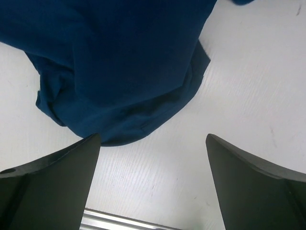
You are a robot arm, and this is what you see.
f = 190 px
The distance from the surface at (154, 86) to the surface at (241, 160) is 16.9 cm.
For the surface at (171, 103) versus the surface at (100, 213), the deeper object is the surface at (100, 213).
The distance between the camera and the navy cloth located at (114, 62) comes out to 24.1 cm.
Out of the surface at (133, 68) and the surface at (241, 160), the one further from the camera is the surface at (133, 68).
